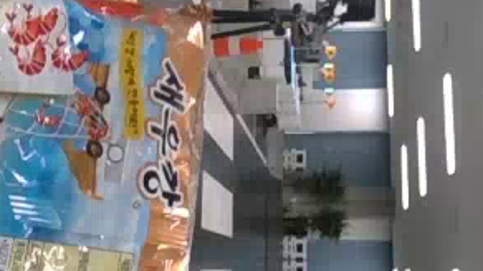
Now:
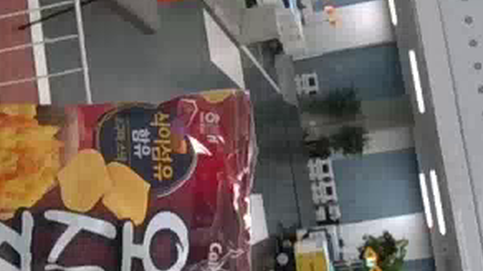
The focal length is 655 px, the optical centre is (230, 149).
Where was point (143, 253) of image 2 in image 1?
out of view
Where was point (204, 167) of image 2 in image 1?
out of view
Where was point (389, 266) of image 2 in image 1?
out of view
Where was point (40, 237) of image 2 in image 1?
out of view
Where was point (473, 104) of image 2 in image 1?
out of view
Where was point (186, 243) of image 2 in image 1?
out of view
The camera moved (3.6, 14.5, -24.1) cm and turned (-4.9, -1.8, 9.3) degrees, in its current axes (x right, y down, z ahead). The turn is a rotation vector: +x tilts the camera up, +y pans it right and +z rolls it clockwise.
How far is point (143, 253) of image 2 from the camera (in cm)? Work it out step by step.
Match in image 1: out of view, so can't triangulate
Depth ≈ 42.6 cm
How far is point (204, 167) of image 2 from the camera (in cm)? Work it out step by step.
Match in image 1: out of view, so can't triangulate
Depth ≈ 45.3 cm
